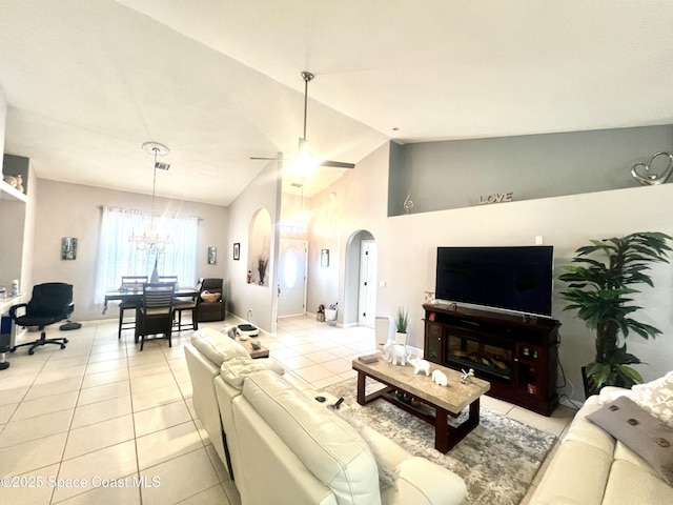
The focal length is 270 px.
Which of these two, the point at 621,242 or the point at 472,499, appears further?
the point at 621,242

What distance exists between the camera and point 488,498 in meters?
1.73

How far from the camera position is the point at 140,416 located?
8.27 ft

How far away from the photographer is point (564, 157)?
3564mm

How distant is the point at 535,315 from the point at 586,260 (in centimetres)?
76

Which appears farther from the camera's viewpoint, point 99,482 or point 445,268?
point 445,268

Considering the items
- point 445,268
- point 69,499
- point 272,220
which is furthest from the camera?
point 272,220

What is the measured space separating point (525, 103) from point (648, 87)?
35.4 inches

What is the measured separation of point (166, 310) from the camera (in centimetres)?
447

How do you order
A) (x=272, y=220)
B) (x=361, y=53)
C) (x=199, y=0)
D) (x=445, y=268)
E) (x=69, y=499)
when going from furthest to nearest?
(x=272, y=220) > (x=445, y=268) > (x=361, y=53) > (x=199, y=0) > (x=69, y=499)

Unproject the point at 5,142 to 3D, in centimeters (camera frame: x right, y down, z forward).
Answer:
(-493, -164, 397)

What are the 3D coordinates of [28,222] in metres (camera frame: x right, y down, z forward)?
(-5.25, -0.51, 4.55)

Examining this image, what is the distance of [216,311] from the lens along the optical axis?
6.08 m

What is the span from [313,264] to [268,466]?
6060mm

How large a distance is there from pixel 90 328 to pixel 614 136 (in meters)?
8.91

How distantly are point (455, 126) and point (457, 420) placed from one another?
376 cm

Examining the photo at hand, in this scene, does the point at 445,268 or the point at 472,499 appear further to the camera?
the point at 445,268

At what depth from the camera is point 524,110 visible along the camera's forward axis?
3.08m

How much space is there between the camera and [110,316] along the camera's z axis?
5.79m

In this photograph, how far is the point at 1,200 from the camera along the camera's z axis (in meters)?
4.12

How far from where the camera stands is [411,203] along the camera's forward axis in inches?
194

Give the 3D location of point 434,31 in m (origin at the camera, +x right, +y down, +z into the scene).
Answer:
(0.77, -1.74, 2.10)

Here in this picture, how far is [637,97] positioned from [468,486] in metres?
3.63
